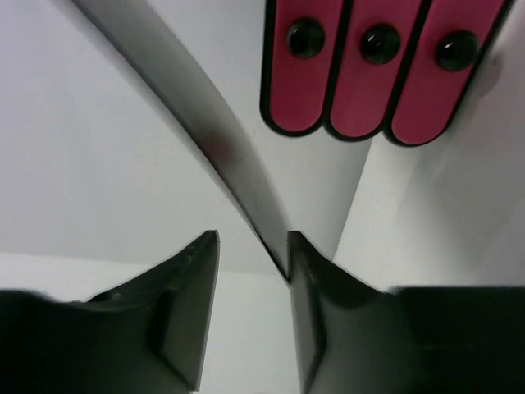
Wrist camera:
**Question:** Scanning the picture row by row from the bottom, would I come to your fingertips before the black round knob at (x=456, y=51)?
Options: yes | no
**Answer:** yes

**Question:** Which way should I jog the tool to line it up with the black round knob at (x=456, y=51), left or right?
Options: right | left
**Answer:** right

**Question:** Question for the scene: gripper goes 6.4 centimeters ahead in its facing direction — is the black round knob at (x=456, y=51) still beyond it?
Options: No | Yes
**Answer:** Yes

